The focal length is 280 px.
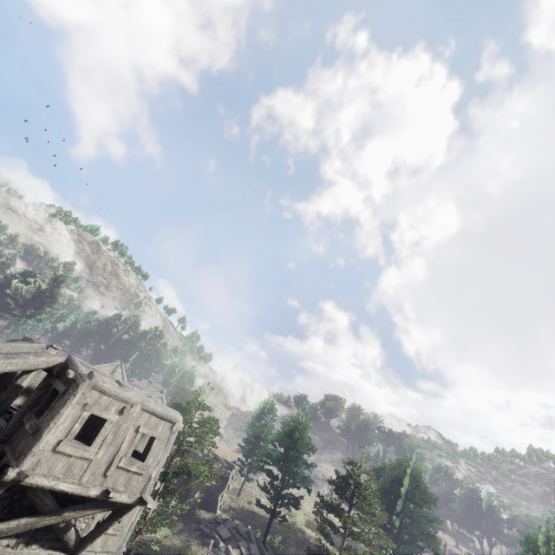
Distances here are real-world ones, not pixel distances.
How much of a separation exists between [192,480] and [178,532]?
14.4 feet

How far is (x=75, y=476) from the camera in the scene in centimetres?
915

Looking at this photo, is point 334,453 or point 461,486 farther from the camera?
point 334,453

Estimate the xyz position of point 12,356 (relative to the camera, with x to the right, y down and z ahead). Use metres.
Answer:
(-10.11, 3.03, 10.59)

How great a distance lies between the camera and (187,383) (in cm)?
7644

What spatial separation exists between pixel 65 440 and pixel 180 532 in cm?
1956

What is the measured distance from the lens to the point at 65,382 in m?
10.0

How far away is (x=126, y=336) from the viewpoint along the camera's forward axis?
60.2 meters

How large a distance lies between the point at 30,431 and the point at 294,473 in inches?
852

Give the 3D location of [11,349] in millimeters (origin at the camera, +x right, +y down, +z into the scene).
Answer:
(-10888, 2931, 11367)

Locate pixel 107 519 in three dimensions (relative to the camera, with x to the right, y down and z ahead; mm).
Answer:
(-6592, 9376, 10734)

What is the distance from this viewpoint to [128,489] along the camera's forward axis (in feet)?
34.4

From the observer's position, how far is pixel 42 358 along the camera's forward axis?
1034cm

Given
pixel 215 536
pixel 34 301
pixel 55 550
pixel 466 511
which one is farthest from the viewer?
pixel 466 511

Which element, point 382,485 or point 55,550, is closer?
point 55,550

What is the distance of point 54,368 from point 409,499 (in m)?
30.1

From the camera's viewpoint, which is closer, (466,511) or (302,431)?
(302,431)

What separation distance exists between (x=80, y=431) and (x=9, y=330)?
37213mm

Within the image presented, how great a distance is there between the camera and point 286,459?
2608cm

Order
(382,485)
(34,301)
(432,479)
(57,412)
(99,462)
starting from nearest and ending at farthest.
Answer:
(57,412) < (99,462) < (382,485) < (34,301) < (432,479)

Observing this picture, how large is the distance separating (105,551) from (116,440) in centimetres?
613

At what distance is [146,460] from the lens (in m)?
11.0

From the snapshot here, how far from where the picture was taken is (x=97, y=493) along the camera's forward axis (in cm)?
955
